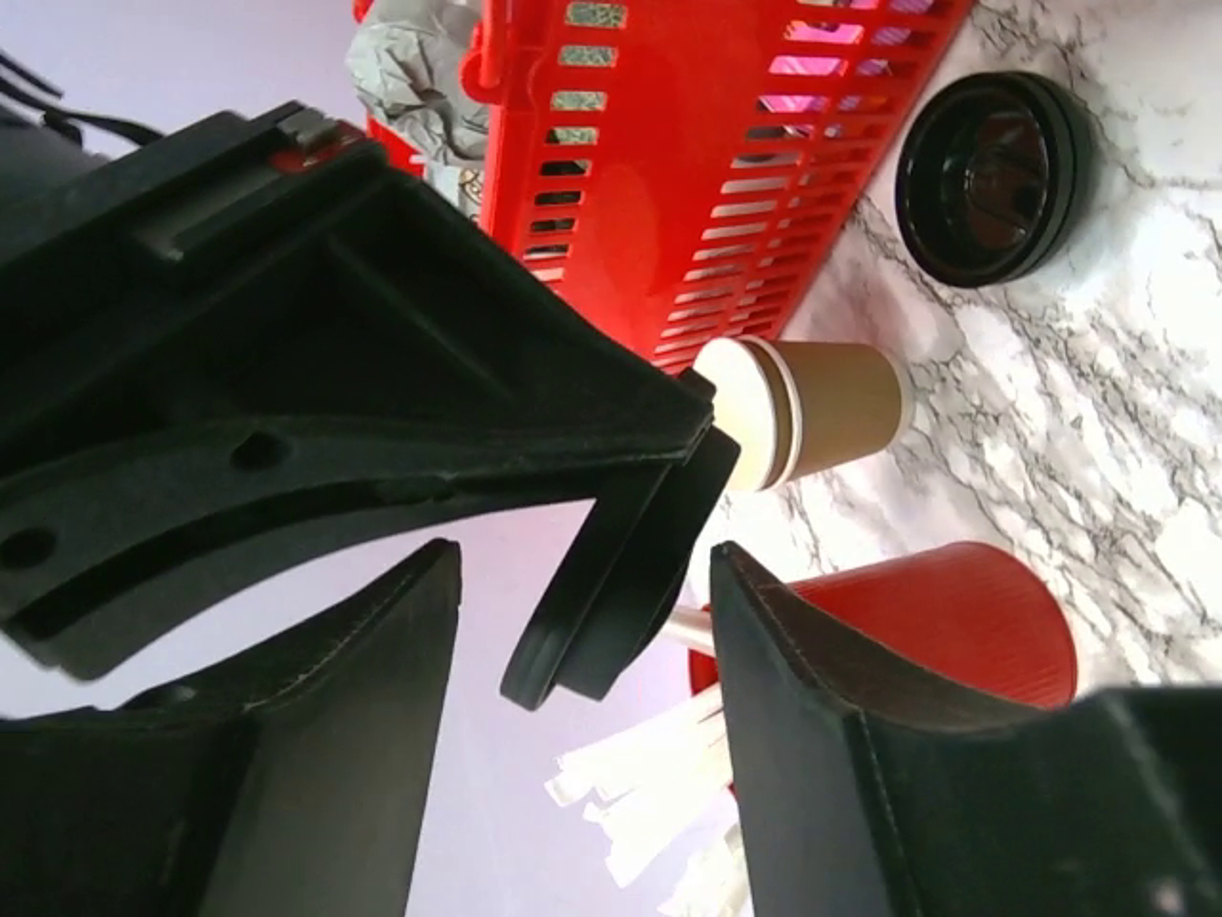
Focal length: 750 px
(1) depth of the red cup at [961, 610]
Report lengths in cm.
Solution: I'd say 34.4 cm.
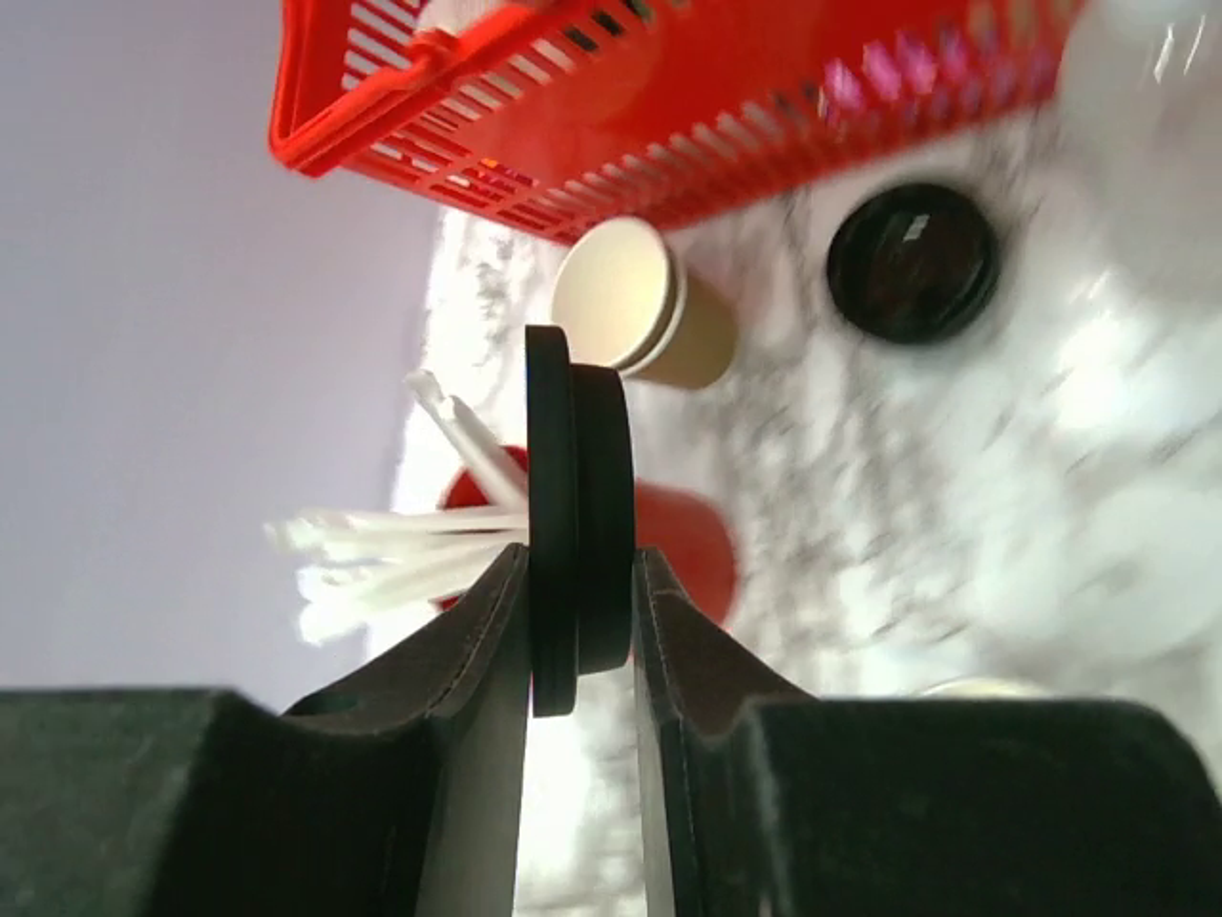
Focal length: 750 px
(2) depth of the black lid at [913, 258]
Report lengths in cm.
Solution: I'd say 39.8 cm.
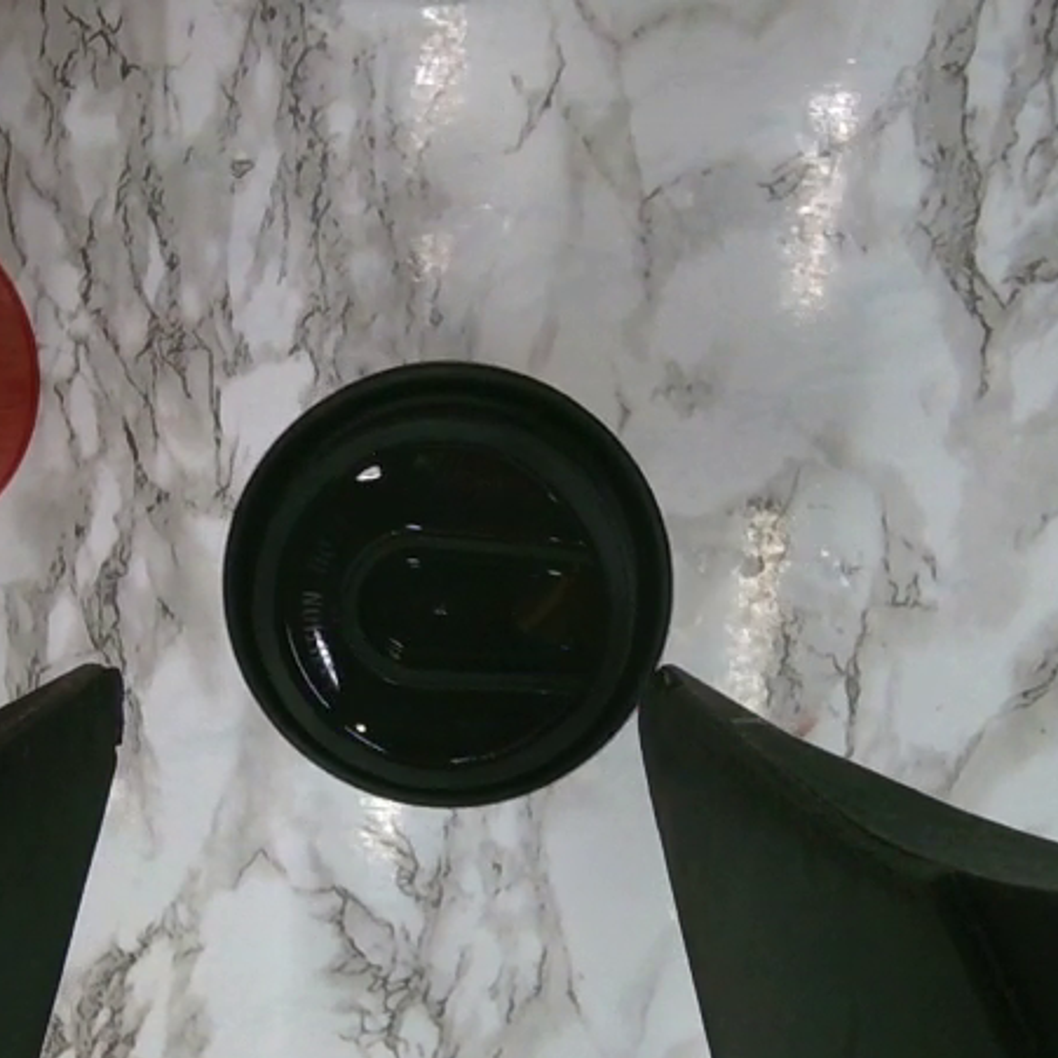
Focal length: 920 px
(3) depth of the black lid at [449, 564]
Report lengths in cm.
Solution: I'd say 16.8 cm.
